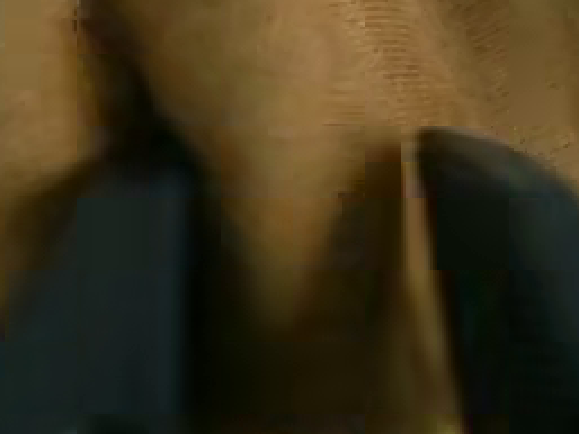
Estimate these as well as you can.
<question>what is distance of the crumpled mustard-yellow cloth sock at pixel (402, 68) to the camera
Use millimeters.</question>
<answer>126</answer>
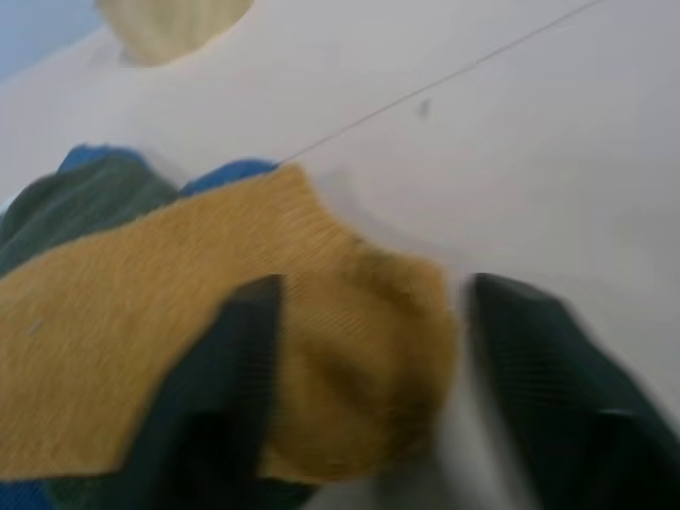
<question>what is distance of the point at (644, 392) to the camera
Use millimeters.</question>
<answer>65</answer>
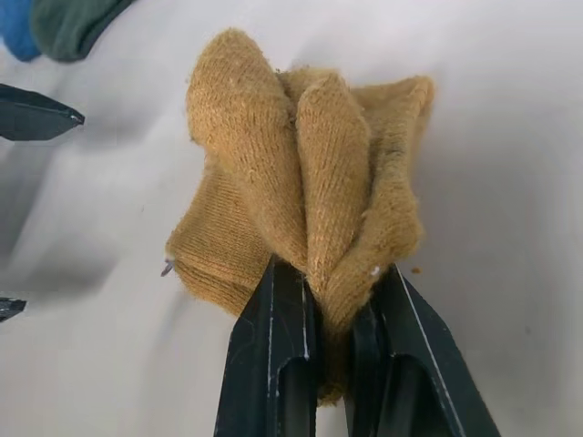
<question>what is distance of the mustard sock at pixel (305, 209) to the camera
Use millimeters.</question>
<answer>74</answer>
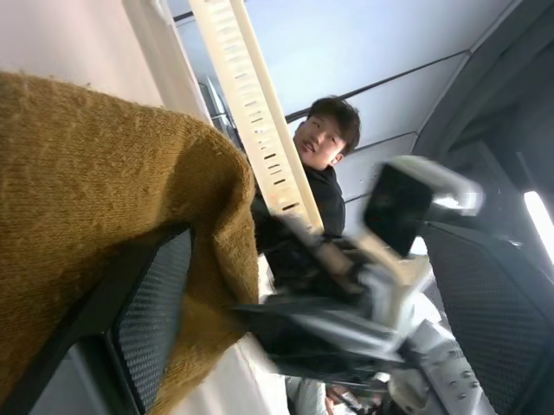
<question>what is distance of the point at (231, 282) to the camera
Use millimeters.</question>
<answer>110</answer>
